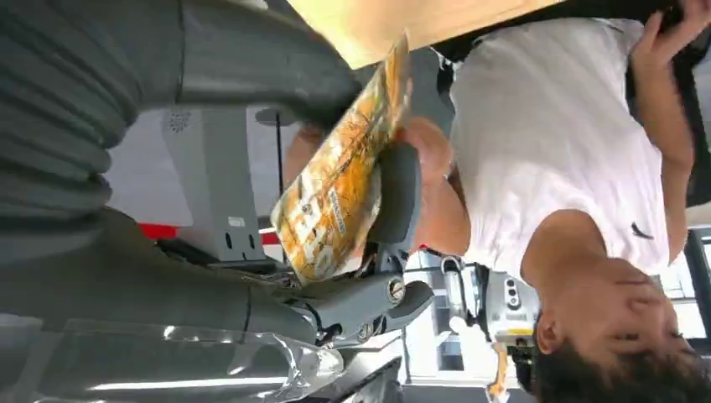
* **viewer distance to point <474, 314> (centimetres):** 179.8
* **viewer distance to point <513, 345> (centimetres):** 165.7
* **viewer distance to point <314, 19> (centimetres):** 42.4
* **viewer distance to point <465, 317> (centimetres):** 181.4
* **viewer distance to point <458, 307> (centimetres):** 183.0
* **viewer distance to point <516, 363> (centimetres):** 170.8
